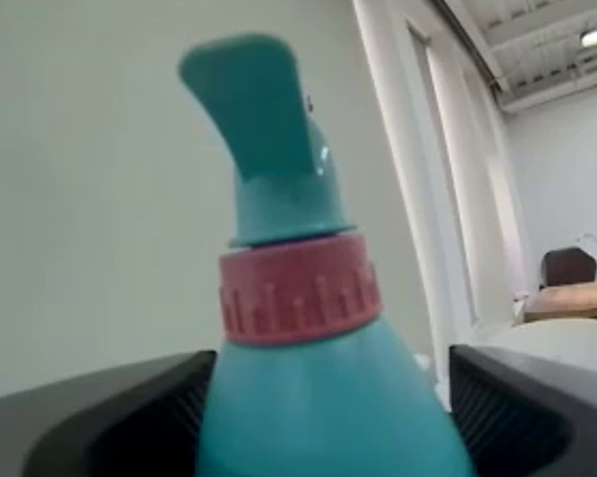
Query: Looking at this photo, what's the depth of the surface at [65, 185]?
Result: around 0.468 m
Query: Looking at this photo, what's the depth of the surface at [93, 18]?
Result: around 0.505 m
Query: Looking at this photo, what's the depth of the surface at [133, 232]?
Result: around 0.545 m
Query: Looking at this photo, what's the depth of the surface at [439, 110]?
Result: around 2.022 m
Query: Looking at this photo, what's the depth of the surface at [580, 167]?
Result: around 2.925 m
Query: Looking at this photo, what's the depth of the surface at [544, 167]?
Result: around 3.214 m
